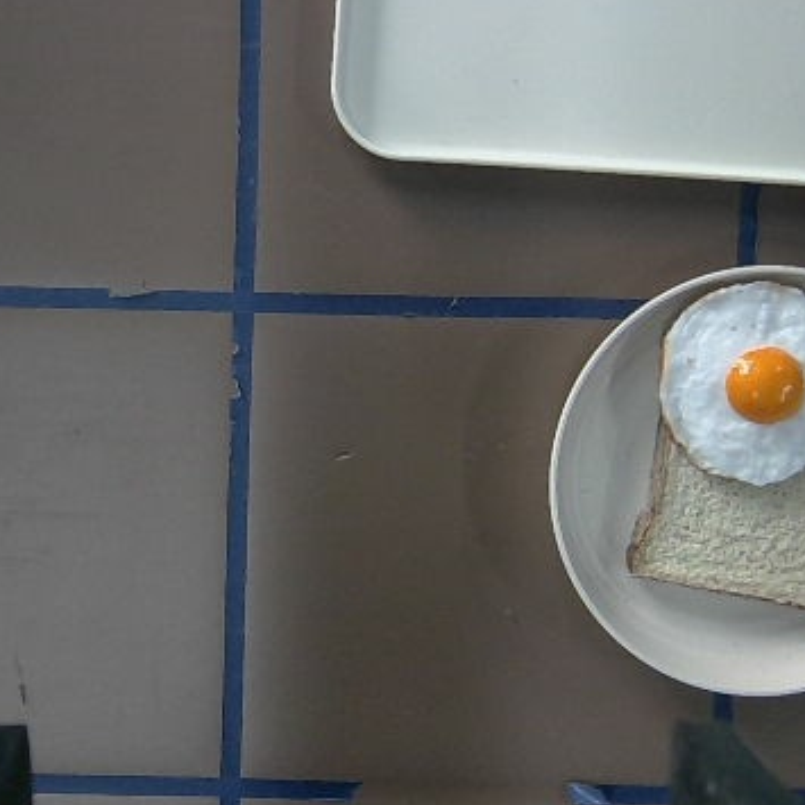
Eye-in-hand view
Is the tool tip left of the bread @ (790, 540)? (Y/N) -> Y
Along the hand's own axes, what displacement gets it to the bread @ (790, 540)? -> 9.3in to the right; 2.2in down; 12.9in forward
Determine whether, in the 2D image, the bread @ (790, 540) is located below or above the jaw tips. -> above
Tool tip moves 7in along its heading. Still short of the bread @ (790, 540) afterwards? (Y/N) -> Y
